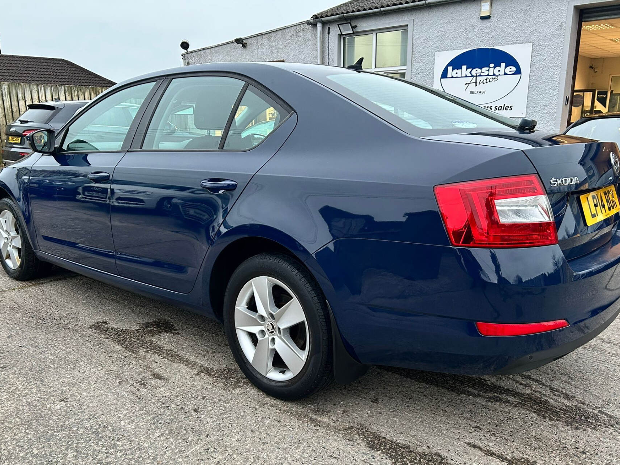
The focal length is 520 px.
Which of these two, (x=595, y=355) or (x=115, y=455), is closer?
(x=115, y=455)

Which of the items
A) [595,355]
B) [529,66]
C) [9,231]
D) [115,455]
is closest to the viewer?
[115,455]

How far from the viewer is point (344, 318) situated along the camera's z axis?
2051 mm

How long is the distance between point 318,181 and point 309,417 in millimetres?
1029

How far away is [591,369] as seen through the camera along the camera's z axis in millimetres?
2694

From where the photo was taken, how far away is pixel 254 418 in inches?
88.0

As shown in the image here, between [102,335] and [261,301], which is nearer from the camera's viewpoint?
[261,301]

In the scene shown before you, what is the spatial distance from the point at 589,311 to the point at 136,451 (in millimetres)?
1823

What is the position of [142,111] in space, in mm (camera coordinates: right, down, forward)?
(-993, -717, 3060)

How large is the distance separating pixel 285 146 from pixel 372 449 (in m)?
1.32

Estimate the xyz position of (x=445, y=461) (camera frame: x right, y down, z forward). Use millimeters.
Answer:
(513, 867, 1946)

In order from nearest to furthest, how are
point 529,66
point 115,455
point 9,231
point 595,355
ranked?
point 115,455 → point 595,355 → point 9,231 → point 529,66

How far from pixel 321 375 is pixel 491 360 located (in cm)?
71

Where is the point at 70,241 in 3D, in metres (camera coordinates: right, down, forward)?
(-1.59, 0.06, 3.40)

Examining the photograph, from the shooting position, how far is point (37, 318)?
339cm

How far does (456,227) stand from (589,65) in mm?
21690

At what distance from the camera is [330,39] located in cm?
1358

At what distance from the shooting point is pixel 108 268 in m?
3.16

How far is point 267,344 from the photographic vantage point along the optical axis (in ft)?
7.74

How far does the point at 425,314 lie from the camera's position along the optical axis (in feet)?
6.15

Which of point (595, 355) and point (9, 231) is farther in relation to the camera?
point (9, 231)

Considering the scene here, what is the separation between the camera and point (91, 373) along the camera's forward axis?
263 cm

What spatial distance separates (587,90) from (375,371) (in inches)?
711
